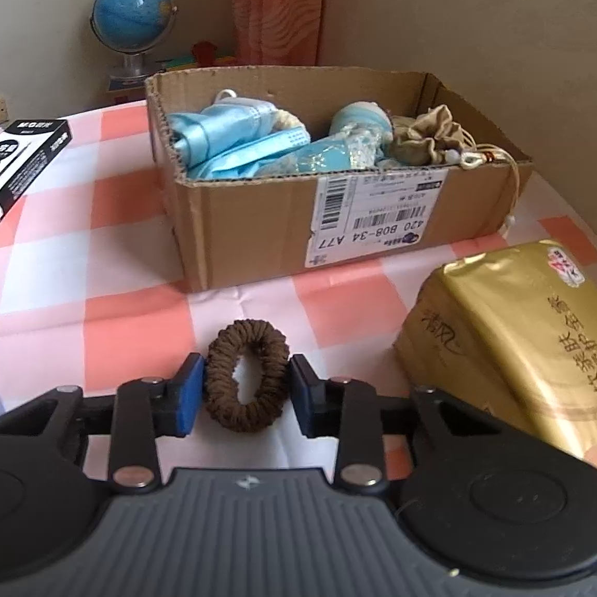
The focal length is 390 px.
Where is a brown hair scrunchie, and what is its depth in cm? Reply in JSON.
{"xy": [250, 335], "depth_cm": 15.5}
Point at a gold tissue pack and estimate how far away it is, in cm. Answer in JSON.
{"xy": [512, 330], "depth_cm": 11.2}
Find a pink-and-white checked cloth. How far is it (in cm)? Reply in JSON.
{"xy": [74, 293], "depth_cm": 19.6}
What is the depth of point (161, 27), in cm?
79.7
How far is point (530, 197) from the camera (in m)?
0.271
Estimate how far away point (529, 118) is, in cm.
30.2
